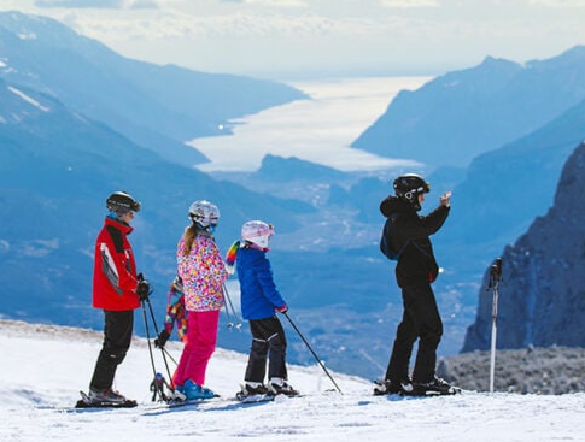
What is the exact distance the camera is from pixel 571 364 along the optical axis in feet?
99.5

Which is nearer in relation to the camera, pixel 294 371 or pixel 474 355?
pixel 294 371

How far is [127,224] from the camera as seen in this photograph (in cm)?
1440

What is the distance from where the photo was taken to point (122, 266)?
14.3m

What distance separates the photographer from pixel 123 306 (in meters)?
14.6

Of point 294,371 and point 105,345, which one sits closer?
point 105,345

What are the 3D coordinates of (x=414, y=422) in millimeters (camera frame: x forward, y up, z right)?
(12306, -2285, 1383)

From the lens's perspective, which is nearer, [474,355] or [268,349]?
[268,349]

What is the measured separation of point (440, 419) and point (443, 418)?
8 centimetres

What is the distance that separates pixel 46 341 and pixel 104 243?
13.5 meters

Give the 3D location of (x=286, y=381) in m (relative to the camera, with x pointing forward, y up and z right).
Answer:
(15.10, -2.23, -0.08)

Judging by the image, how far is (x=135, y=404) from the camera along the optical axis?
1546 cm

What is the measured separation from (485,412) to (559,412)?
2.77ft

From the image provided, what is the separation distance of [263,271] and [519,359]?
20516mm

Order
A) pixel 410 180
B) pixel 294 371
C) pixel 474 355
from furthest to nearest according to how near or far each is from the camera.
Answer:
pixel 474 355 → pixel 294 371 → pixel 410 180

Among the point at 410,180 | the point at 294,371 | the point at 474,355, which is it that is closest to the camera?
the point at 410,180

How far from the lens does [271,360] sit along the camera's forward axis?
1477cm

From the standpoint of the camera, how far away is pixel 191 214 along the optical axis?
1440 cm

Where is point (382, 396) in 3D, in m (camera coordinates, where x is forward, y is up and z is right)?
(14.44, -2.34, 1.20)

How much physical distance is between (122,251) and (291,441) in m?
4.09

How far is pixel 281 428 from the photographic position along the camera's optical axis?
40.5ft

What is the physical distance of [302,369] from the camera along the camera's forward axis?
95.7ft

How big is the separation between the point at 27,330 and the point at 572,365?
1501cm
